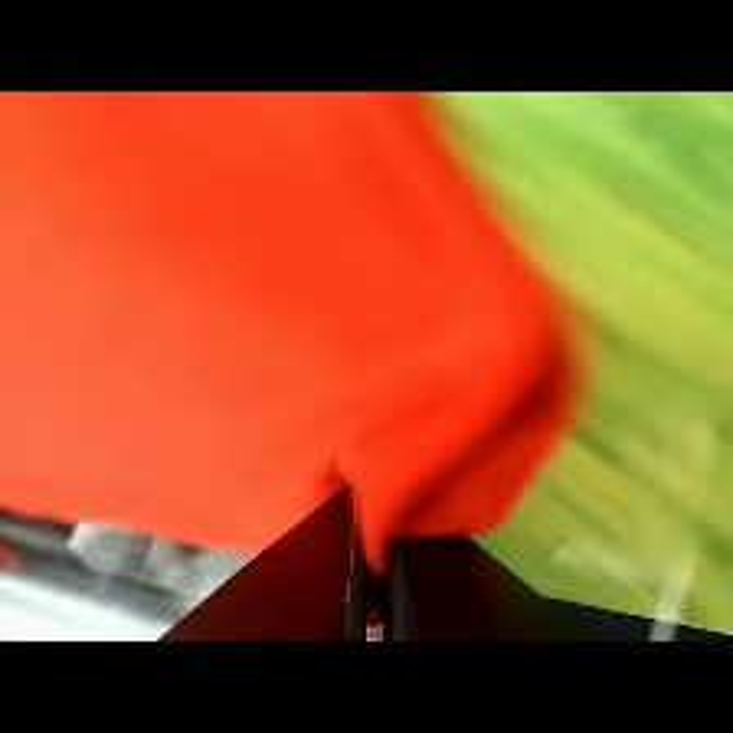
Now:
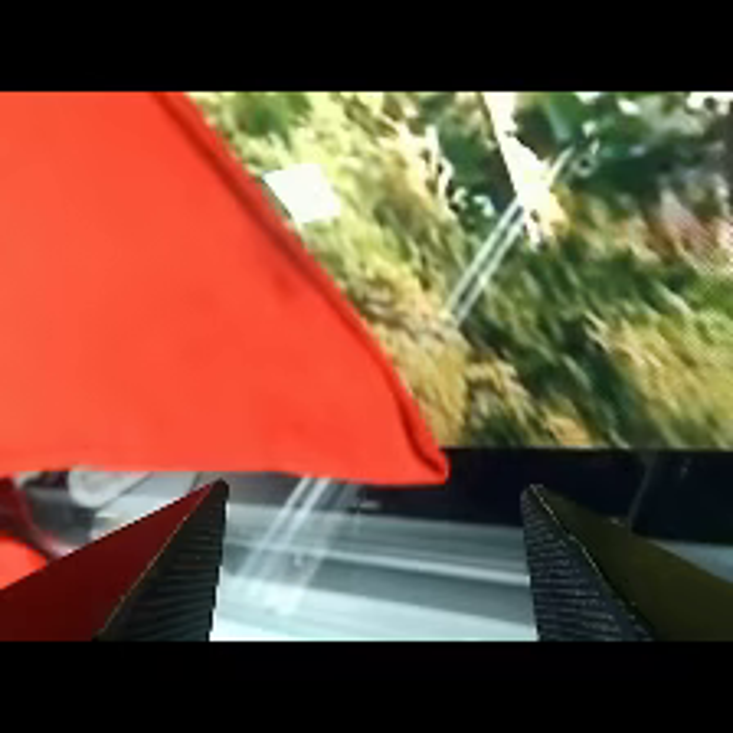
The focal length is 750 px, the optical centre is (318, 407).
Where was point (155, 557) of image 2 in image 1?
on the gripper
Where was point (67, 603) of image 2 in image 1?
on the gripper
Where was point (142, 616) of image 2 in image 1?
on the gripper
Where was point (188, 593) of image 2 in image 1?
on the gripper
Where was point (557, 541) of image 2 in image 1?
on the gripper
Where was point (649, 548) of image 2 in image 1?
on the gripper
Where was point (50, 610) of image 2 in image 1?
on the gripper
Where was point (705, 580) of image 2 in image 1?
on the gripper
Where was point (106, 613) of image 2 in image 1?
on the gripper
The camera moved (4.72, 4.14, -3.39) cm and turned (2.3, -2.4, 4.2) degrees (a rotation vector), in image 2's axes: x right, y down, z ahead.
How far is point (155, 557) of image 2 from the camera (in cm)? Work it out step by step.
Match in image 1: it moves with the camera, so can't triangulate
Estimated depth ≈ 12.5 cm
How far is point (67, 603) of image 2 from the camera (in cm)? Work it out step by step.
Match in image 1: it moves with the camera, so can't triangulate
Estimated depth ≈ 10.5 cm
